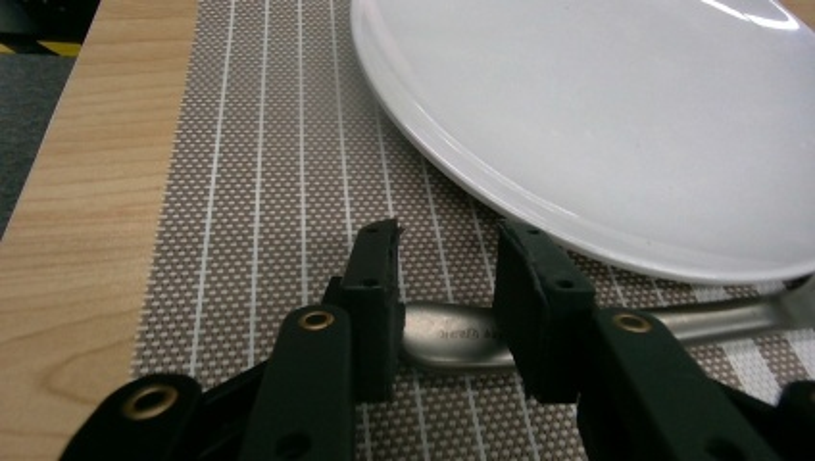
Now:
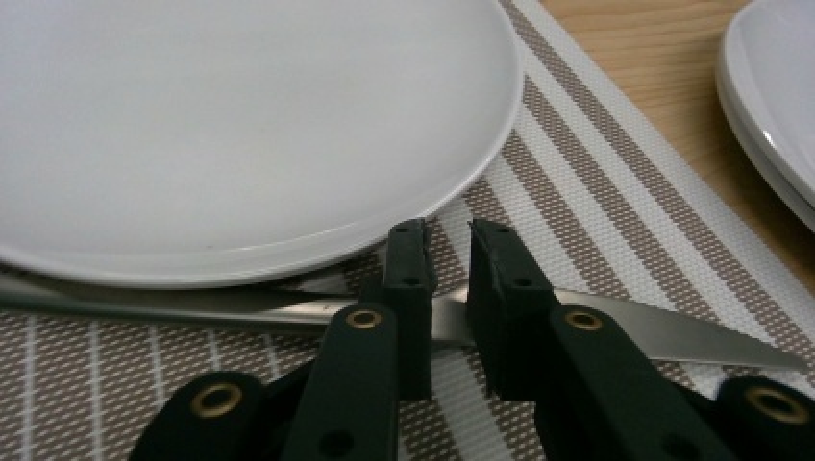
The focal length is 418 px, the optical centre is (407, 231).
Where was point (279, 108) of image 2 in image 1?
[641, 124]
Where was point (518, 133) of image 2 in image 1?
out of view
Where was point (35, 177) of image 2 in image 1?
[471, 148]
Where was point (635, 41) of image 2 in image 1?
out of view
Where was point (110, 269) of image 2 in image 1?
[601, 245]
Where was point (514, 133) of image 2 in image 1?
out of view
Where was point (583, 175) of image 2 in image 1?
out of view
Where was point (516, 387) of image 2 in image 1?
on the gripper
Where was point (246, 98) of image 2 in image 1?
[611, 110]
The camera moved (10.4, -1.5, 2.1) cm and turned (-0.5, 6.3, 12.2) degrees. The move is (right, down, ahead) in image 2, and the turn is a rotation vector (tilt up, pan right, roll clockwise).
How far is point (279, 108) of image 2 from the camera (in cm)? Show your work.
Same point in image 1: (641, 124)
Lens distortion: small
With the camera's turn undone = (641, 124) rotated by (0.5, -6.3, -12.2) degrees = (558, 85)
Disparity in x = 558 - 279 = 279 px
Pixels from centre = 558 - 407 = 151 px
Depth = (focal length * move right - pixels from centre * move ahead) / disparity = (418 * 10.4 - 151 * 2.1) / 279 = (4347.2 - 317.1) / 279 = 4030.1 / 279 = 14.4 cm
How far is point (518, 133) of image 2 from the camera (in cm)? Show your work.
Same point in image 1: out of view, so can't triangulate
Estimated depth: about 15.8 cm
